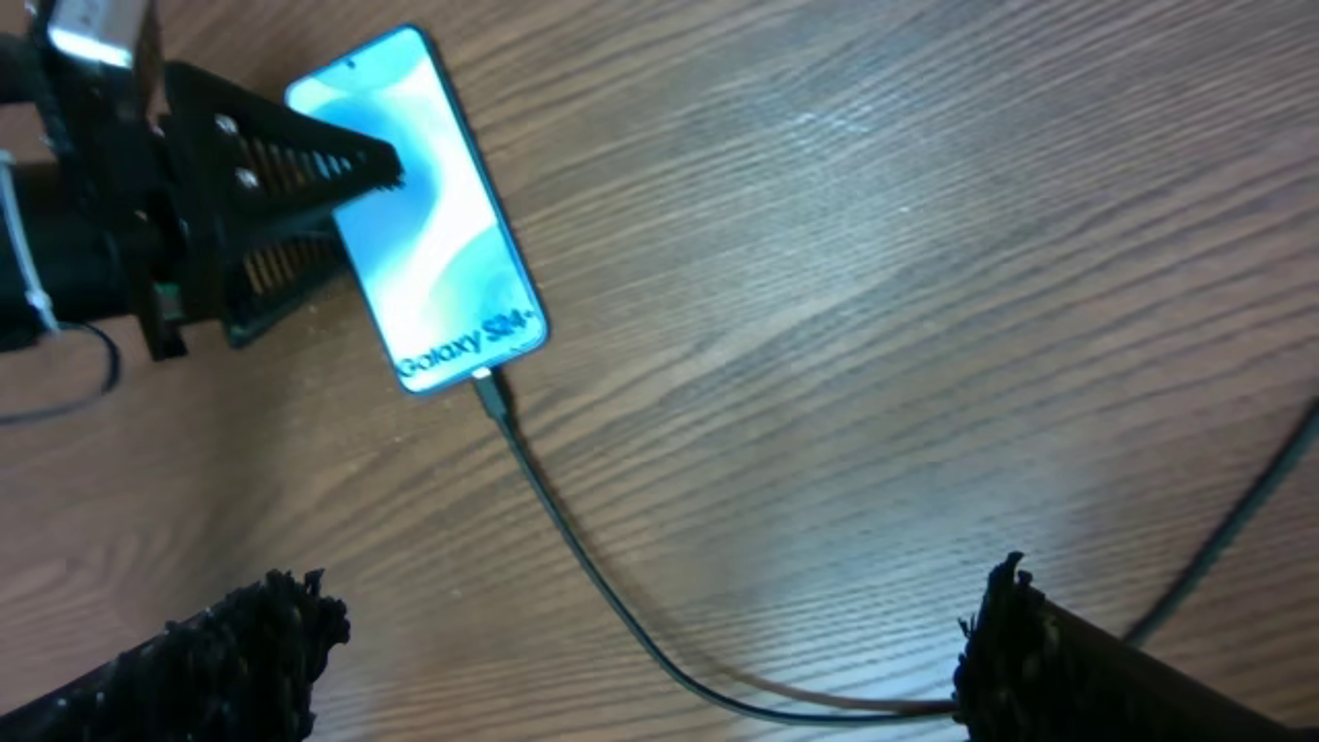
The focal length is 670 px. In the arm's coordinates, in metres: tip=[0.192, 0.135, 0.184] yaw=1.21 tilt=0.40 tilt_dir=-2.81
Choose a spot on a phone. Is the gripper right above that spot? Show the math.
Phone: pixel (427, 235)
Spot straight below the gripper: (776, 398)
Offset right in the image ~ -0.159 m
Offset up in the image ~ 0.068 m
Image right, in the arm's axes = (cos(yaw), sin(yaw)) = (cos(1.21), sin(1.21)) = (0.353, 0.936)
Image up, in the arm's axes = (-sin(yaw), cos(yaw)) = (-0.936, 0.353)
Move = offset right * image right + offset up * image up = -0.159 * (0.353, 0.936) + 0.068 * (-0.936, 0.353) = (-0.120, -0.125) m
Goal = tip + move = (0.192, 0.135) + (-0.120, -0.125) = (0.072, 0.010) m
Length of the move = sqrt((-0.120)**2 + (-0.125)**2) = 0.173 m
Lined up (within 0.02 m)? 0.173 >= 0.02, so no
